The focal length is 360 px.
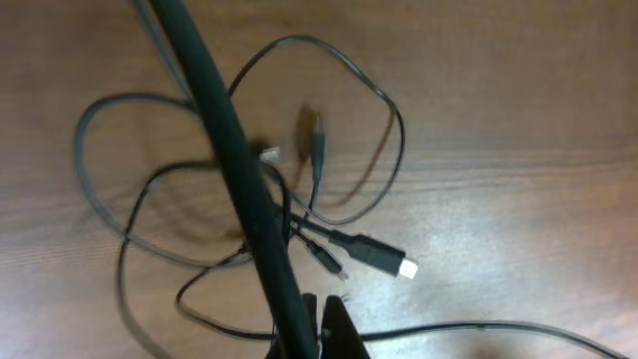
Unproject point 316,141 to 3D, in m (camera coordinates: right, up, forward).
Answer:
(-0.002, 0.029, 0.283)

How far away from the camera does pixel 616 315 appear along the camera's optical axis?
0.492 m

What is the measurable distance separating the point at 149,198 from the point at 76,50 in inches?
4.02

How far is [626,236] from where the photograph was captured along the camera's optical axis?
44.4cm

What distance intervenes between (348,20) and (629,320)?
1.927ft

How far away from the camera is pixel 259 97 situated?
262 millimetres

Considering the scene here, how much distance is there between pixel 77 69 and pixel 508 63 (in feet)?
1.080

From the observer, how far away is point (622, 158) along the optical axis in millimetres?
398

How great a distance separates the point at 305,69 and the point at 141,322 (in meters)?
0.232

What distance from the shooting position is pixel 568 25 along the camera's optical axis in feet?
1.059

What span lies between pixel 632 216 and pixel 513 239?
191 millimetres

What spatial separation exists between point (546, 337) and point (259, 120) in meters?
0.461

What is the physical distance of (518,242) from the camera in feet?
1.271

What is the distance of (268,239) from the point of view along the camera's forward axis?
0.063m

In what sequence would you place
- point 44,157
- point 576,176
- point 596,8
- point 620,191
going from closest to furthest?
point 44,157, point 596,8, point 576,176, point 620,191

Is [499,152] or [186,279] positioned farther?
[499,152]

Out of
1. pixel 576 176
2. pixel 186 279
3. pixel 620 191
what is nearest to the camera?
pixel 186 279

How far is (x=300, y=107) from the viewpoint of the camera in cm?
27.3

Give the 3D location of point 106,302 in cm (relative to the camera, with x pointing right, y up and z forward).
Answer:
(-15.9, -9.2, 27.3)

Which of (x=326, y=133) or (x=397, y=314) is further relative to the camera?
(x=397, y=314)

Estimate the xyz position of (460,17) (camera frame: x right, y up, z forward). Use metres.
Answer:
(0.114, 0.130, 0.289)

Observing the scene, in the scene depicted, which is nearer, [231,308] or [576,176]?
[231,308]

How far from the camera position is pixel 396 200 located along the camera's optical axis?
323 mm
